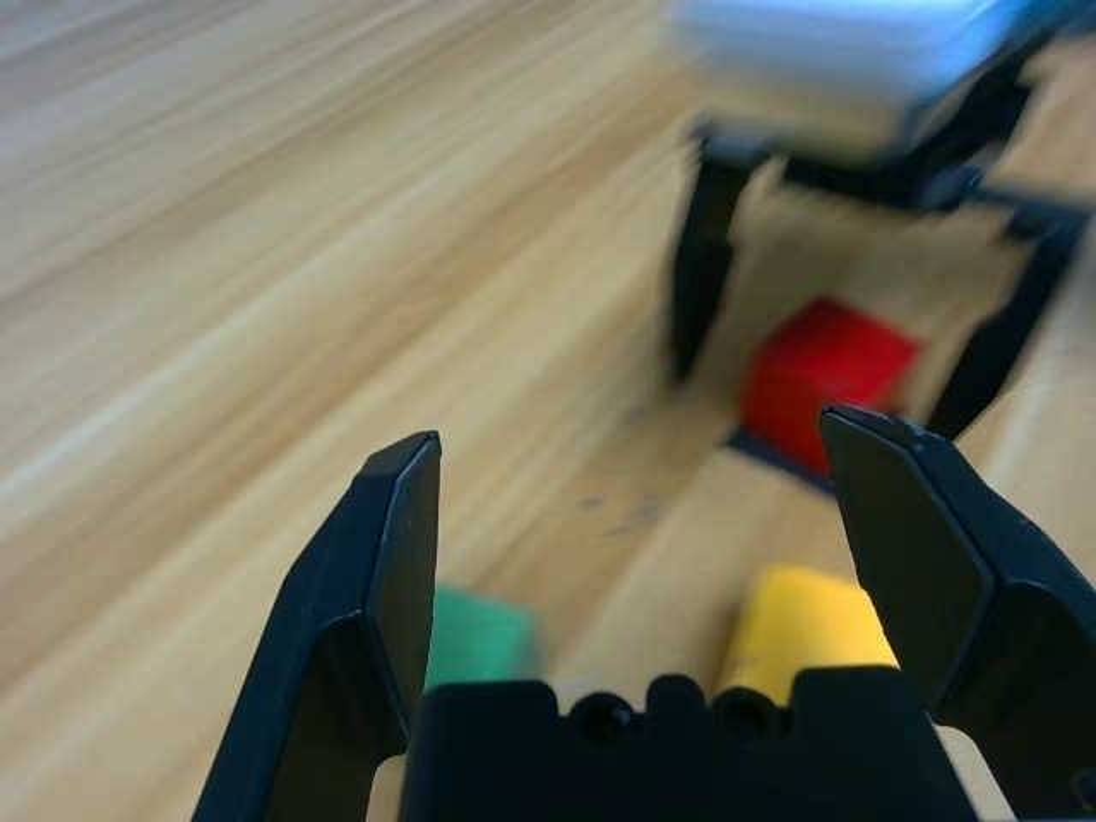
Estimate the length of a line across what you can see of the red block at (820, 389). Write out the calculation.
Physical span ≈ 5.4 cm
Opposite edges: (784, 452), (863, 316)
Apparent span = √((863 - 784)² + (452 - 316)²) = 157 px
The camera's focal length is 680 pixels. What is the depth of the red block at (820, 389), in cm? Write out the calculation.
Distance from the camera = focal length · physical span / apparent span = 680 · 5.4 / 157 = 23.4 cm
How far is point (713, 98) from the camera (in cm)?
12.1
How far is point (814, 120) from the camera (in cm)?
11.3
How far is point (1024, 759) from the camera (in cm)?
7.7
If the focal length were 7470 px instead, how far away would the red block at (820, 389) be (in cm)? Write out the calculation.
Distance from the camera = focal length · physical span / apparent span = 7470 · 5.4 / 157 = 256.9 cm
